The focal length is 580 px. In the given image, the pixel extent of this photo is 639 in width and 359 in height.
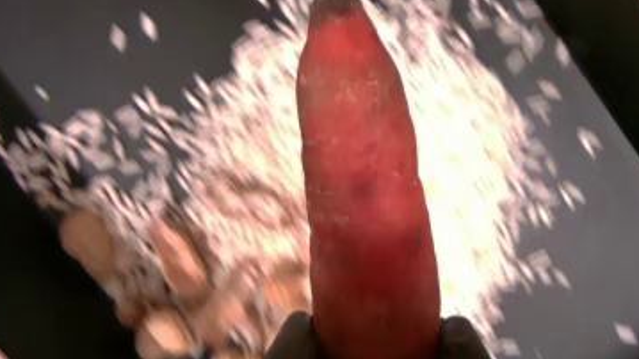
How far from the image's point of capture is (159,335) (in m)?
0.18

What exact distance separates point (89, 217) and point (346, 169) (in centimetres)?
13.2

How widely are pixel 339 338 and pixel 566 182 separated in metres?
0.13

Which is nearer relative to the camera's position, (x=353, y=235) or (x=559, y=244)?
(x=353, y=235)

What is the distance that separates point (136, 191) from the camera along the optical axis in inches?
7.45

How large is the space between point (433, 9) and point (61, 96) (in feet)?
0.39

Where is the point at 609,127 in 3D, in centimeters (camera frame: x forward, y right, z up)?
(17.7, 9.3, 1.7)

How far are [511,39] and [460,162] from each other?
42mm

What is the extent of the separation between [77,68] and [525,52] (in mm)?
141

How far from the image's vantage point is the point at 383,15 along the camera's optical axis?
0.18 m

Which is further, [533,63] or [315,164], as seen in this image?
[533,63]

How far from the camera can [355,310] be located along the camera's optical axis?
0.08 meters

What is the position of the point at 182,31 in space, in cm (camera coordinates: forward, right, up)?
(18.2, -4.2, 4.6)

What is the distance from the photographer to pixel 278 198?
183 millimetres

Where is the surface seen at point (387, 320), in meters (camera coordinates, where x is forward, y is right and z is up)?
(0.082, 0.010, -0.020)

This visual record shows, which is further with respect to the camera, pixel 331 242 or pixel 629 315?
pixel 629 315

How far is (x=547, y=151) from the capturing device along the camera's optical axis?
17.9cm

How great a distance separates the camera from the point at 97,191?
19.0 centimetres

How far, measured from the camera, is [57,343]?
183 mm

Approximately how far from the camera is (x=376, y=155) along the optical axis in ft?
0.27

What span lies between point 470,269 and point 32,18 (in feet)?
0.52
